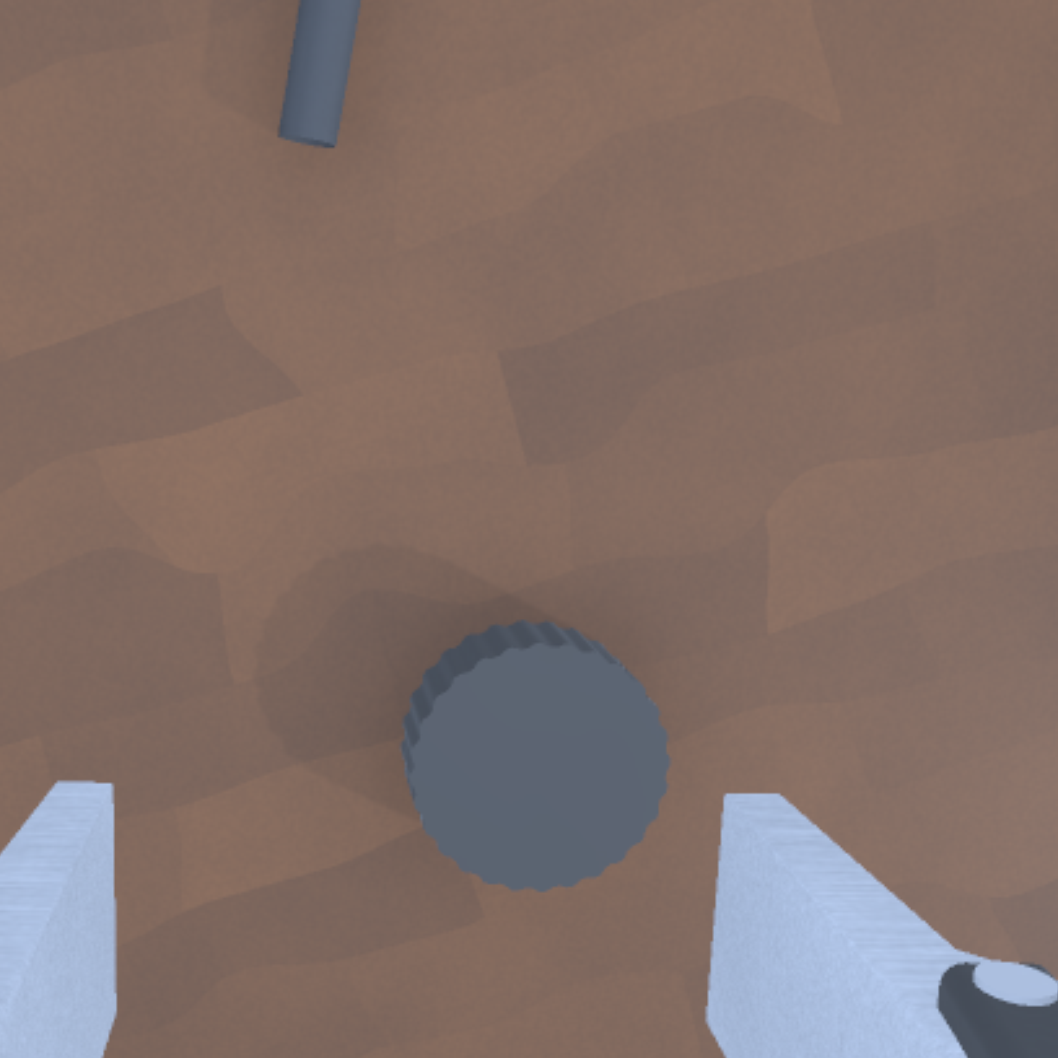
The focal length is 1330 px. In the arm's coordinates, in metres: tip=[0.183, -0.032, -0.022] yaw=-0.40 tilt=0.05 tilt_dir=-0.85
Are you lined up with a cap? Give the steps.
Cap: at (532, 755)
Going straight down, the gripper lands at: (374, 735)
Error right in the picture ≈ 0.018 m
Error up in the picture ≈ 0.001 m
Picture right, in the arm's axes = (cos(yaw), sin(yaw)) = (cos(-0.40), sin(-0.40)) = (0.921, -0.389)
Picture up, in the arm's axes = (-sin(yaw), cos(yaw)) = (0.389, 0.921)
Move = error right * picture right + error up * picture up = 0.018 * (0.921, -0.389) + 0.001 * (0.389, 0.921) = (0.017, -0.006) m
New position = tip + move = (0.183, -0.032) + (0.017, -0.006) = (0.200, -0.038) m
Distance to move = sqrt(0.017^2 + (-0.006)^2) = 0.018 m
Lined up (within 0.02 m)? 0.018 < 0.02, so yes
